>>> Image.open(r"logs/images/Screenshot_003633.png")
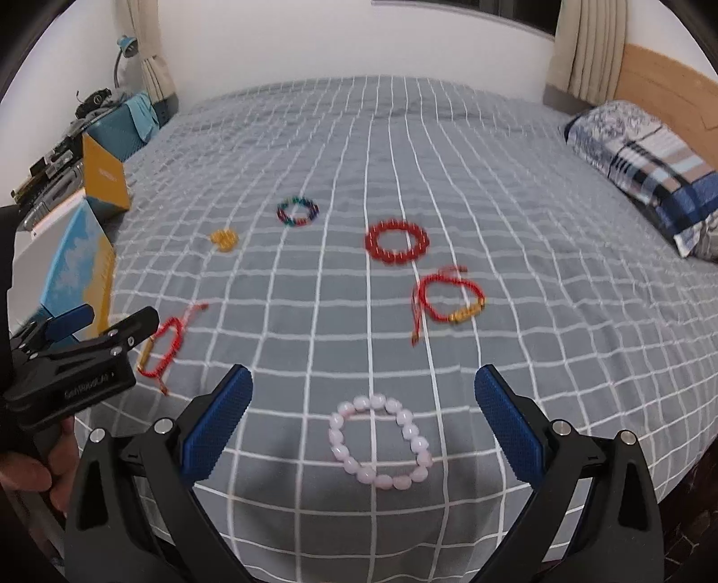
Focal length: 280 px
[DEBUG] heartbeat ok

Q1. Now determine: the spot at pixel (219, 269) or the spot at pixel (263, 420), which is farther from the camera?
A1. Of the spot at pixel (219, 269) and the spot at pixel (263, 420), the camera is farther from the spot at pixel (219, 269).

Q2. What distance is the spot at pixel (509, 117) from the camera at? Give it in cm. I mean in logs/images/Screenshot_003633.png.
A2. Looking through the camera, the spot at pixel (509, 117) is about 72.6 cm away.

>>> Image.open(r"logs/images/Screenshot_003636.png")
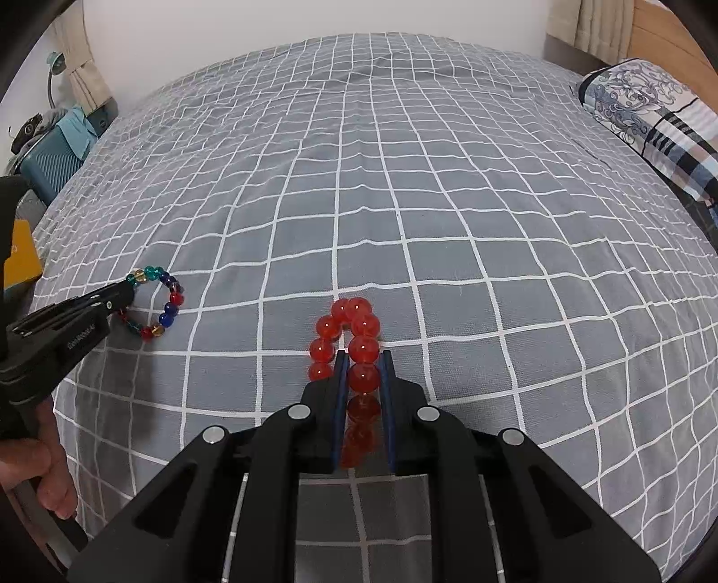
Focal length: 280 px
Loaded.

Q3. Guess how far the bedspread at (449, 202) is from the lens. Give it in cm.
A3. The camera is separated from the bedspread at (449, 202) by 21.8 cm.

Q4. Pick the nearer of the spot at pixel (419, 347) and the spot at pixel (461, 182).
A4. In this photo, of the spot at pixel (419, 347) and the spot at pixel (461, 182), the one closer to the camera is the spot at pixel (419, 347).

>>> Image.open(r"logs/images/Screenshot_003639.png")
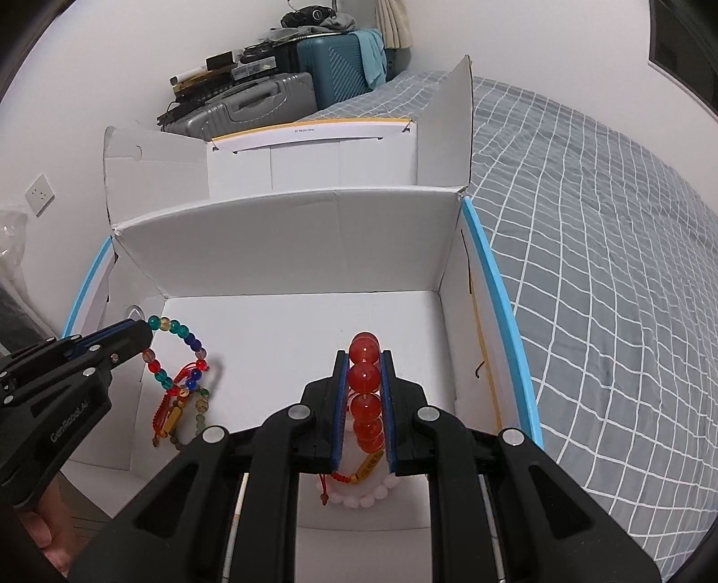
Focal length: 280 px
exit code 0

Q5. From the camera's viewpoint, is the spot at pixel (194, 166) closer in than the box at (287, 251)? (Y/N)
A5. N

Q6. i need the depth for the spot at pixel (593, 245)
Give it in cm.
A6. The picture puts the spot at pixel (593, 245) at a depth of 32.6 cm.

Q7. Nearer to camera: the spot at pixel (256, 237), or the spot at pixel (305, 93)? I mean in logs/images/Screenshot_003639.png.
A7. Comparing the spot at pixel (256, 237) and the spot at pixel (305, 93), the smaller distance from the camera belongs to the spot at pixel (256, 237).

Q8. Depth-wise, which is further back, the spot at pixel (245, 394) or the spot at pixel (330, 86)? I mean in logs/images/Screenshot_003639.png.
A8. Checking the spot at pixel (245, 394) against the spot at pixel (330, 86), the farther from the camera turns out to be the spot at pixel (330, 86).

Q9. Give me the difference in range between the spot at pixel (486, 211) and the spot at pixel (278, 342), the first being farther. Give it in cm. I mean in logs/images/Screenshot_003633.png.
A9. Subtracting the depth of the spot at pixel (278, 342) from that of the spot at pixel (486, 211) gives 12.8 cm.

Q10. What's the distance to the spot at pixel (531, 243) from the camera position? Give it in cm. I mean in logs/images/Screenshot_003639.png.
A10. The spot at pixel (531, 243) lies at roughly 31.8 cm from the camera.

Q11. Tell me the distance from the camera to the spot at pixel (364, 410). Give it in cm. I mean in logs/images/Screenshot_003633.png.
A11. The depth of the spot at pixel (364, 410) is 19.2 cm.

